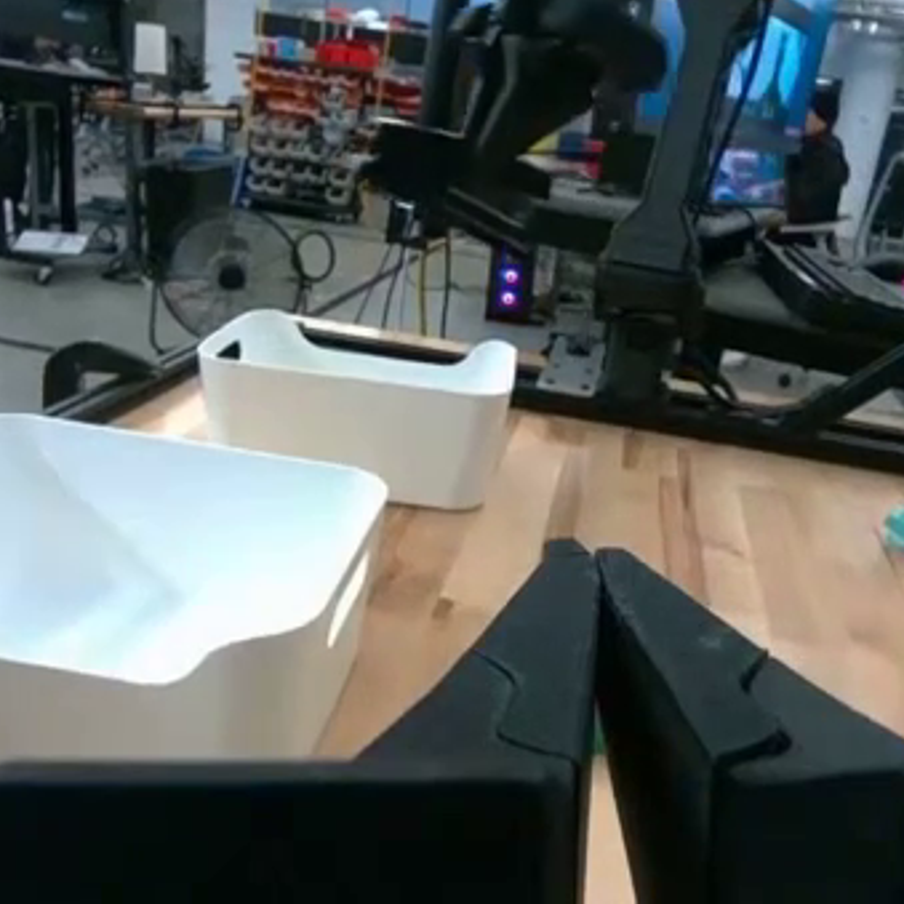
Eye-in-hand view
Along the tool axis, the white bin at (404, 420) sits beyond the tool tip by 388 mm.
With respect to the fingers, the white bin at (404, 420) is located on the left.
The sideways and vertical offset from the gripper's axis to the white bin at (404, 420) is 77 mm to the left and 113 mm down.
